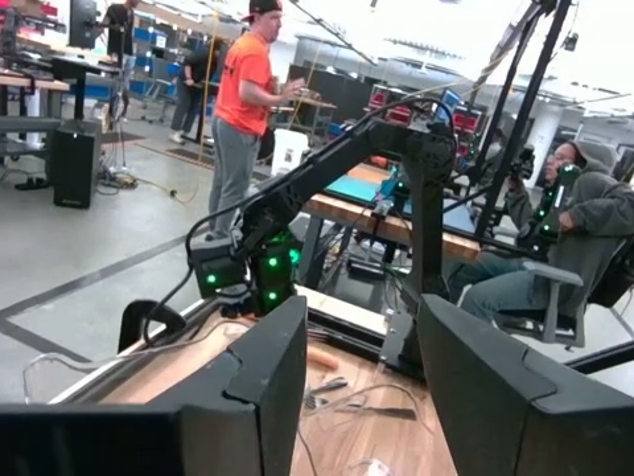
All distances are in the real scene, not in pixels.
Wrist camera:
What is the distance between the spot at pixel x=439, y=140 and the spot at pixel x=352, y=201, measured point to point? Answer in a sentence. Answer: Taking depth into account, the spot at pixel x=439, y=140 and the spot at pixel x=352, y=201 are 1.36 m apart.
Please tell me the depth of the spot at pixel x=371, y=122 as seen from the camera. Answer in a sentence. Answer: Along the camera's viewing axis, the spot at pixel x=371, y=122 is 0.57 m out.
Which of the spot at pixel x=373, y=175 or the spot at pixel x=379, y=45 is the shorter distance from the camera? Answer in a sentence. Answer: Of the spot at pixel x=373, y=175 and the spot at pixel x=379, y=45, the shallower in depth is the spot at pixel x=373, y=175.
